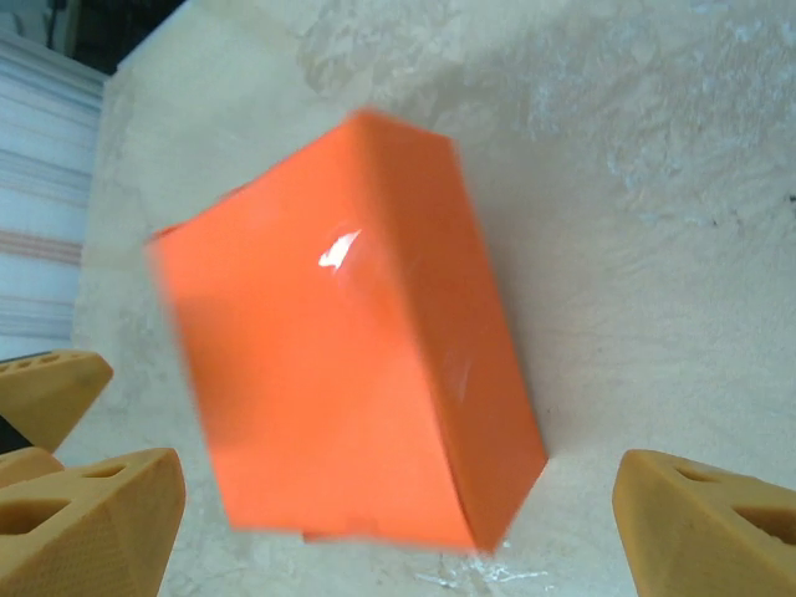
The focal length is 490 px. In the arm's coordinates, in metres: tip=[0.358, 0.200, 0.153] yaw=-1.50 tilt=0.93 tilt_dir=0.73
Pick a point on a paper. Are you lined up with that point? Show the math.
Paper: at (336, 361)
Where the gripper would land if lowered vertically: (618, 437)
Error right in the picture ≈ -0.071 m
Error up in the picture ≈ 0.028 m
Picture right, in the arm's axes = (cos(yaw), sin(yaw)) = (cos(-1.50), sin(-1.50)) = (0.071, -0.997)
Picture up, in the arm's axes = (-sin(yaw), cos(yaw)) = (0.997, 0.071)
Move = error right × picture right + error up × picture up = -0.071 × (0.071, -0.997) + 0.028 × (0.997, 0.071) = (0.023, 0.073) m
Target = tip + move = (0.358, 0.200) + (0.023, 0.073) = (0.381, 0.273) m
Length of the move = √(0.023² + 0.073²) = 0.077 m
Lined up (within 0.02 m)? 0.077 ≥ 0.02, so no
